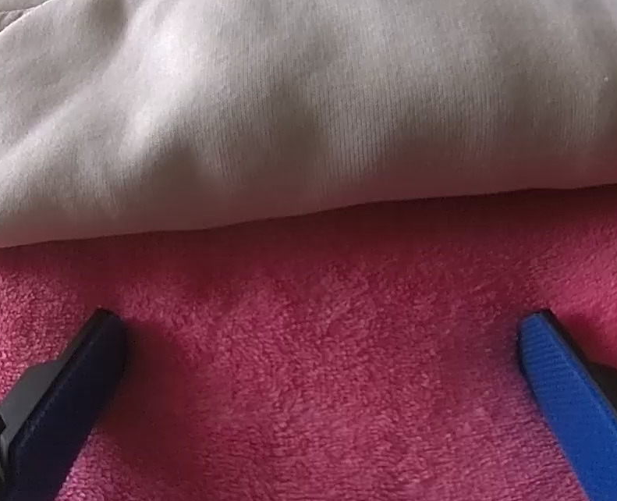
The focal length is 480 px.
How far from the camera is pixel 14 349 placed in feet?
0.452

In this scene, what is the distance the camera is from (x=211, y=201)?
133 millimetres

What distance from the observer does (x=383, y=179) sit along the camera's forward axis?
13.3 centimetres

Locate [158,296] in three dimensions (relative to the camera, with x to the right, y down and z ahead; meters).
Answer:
(-0.047, 0.016, 0.149)

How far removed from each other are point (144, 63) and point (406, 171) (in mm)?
88

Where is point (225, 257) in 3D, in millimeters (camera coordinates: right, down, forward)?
(-26, 2, 155)

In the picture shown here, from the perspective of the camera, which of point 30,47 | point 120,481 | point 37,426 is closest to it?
point 37,426

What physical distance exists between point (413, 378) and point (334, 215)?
6.0 cm

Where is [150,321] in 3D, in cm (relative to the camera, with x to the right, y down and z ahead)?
(-4.9, 2.3, 14.4)

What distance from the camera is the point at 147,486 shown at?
0.117 metres

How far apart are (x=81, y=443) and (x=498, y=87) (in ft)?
0.462

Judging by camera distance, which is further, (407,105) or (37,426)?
(407,105)

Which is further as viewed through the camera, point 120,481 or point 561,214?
point 561,214

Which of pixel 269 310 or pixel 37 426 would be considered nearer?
pixel 37 426

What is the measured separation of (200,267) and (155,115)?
5.1 cm

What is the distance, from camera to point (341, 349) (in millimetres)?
136

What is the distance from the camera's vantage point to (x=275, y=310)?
0.472ft

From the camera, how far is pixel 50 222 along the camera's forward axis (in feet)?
0.439

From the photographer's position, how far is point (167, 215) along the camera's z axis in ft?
0.444

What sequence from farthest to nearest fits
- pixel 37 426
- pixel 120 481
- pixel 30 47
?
pixel 30 47, pixel 120 481, pixel 37 426

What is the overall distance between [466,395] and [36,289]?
0.141 m

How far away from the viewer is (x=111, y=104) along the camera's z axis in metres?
0.136

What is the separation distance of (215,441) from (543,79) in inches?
5.39
